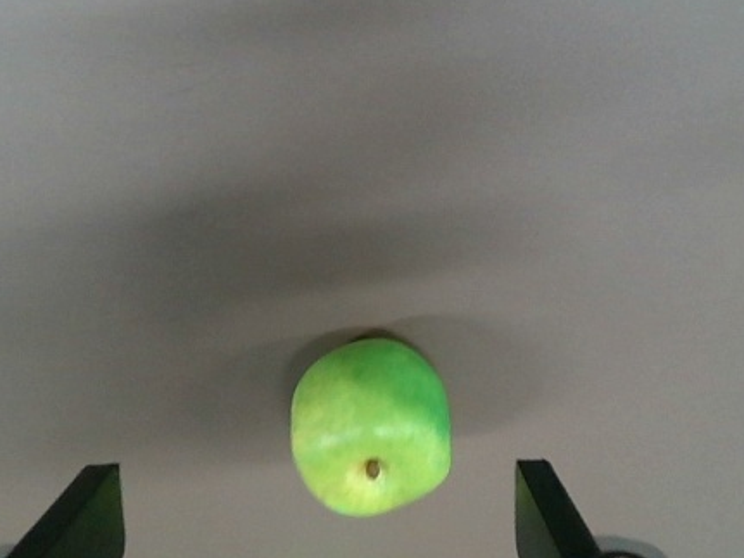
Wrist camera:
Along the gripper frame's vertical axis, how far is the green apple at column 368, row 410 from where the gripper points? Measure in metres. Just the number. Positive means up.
-0.035
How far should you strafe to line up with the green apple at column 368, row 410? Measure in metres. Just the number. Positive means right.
0.014
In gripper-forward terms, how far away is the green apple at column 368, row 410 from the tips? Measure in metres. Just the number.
0.130
